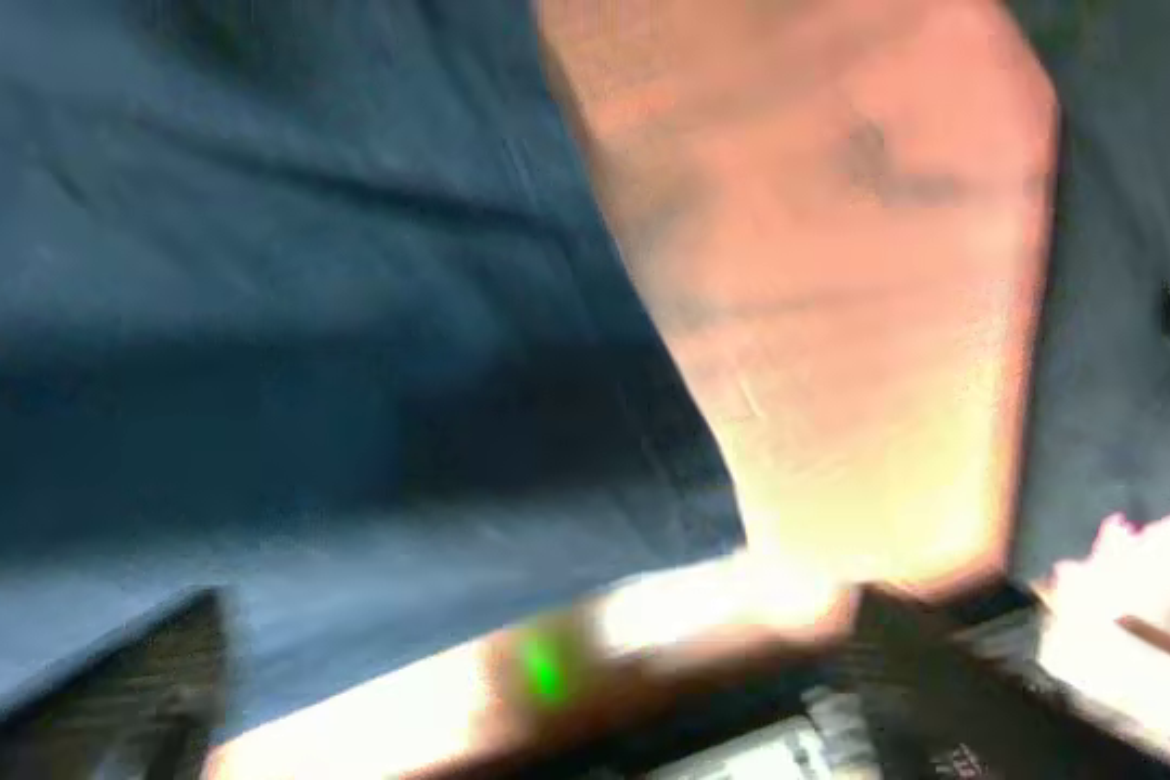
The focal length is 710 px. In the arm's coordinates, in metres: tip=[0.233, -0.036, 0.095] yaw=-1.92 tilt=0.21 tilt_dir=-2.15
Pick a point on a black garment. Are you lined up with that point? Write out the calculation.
Black garment: pixel (256, 356)
Spot straight below the gripper: (452, 332)
Offset right in the picture ≈ -0.051 m
Offset up in the picture ≈ -0.003 m
Picture right, in the arm's axes = (cos(yaw), sin(yaw)) = (cos(-1.92), sin(-1.92)) = (-0.342, -0.940)
Picture up, in the arm's axes = (-sin(yaw), cos(yaw)) = (0.940, -0.342)
Move = offset right · picture right + offset up · picture up = -0.051 · (-0.342, -0.940) + (-0.003) · (0.940, -0.342) = (0.015, 0.049) m
Goal = tip + move = (0.233, -0.036) + (0.015, 0.049) = (0.248, 0.013) m
Length of the move = √(0.015² + 0.049²) = 0.051 m
Lined up (within 0.02 m)? 0.051 ≥ 0.02, so no
